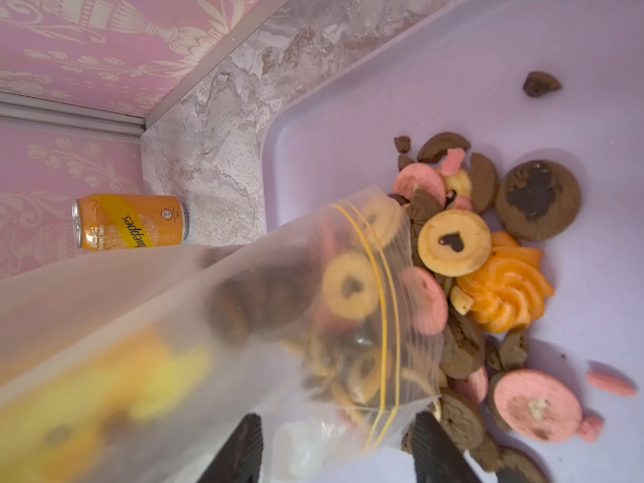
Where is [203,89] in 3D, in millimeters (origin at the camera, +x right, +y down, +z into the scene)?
(-136, -164, 382)

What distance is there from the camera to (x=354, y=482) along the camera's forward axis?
0.737 feet

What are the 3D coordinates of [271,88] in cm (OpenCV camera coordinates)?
(-4.3, -12.2, 28.0)

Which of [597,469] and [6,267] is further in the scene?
[6,267]

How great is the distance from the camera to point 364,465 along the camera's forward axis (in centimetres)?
21.6

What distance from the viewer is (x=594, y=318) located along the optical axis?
0.120m

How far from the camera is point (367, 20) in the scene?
200mm

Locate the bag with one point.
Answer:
(221, 325)

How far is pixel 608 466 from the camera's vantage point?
119mm

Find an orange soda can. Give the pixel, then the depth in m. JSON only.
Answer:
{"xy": [132, 221], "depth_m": 0.390}

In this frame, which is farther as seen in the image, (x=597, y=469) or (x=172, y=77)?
(x=172, y=77)

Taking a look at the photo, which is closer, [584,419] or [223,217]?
[584,419]

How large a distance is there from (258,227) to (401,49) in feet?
0.620

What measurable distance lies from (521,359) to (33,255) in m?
0.701

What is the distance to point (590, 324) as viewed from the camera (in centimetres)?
12.1

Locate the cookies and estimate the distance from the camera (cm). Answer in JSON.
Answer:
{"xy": [494, 265], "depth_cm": 13.3}

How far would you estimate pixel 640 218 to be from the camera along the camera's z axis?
0.359 ft

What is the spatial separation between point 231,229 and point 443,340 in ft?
0.863

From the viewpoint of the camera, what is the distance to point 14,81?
47.3cm

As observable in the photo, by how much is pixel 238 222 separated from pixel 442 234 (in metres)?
0.240
